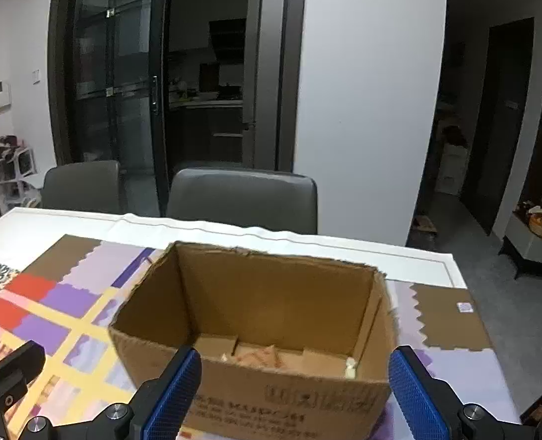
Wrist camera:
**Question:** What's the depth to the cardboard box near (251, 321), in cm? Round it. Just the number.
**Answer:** 37

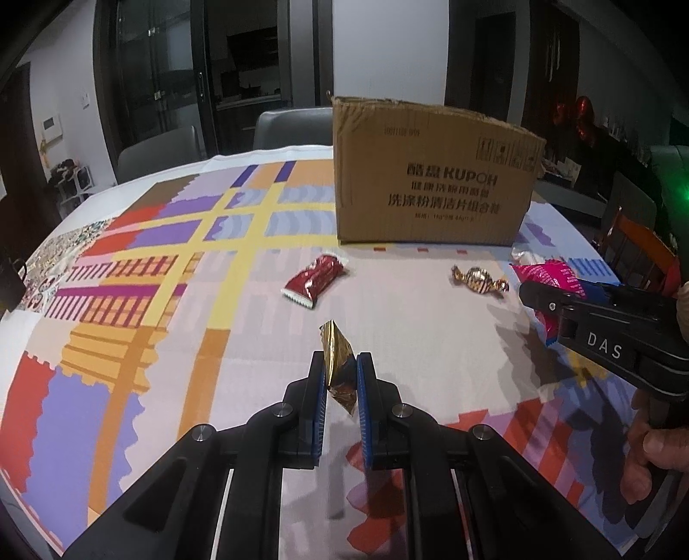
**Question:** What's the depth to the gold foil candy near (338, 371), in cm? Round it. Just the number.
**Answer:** 11

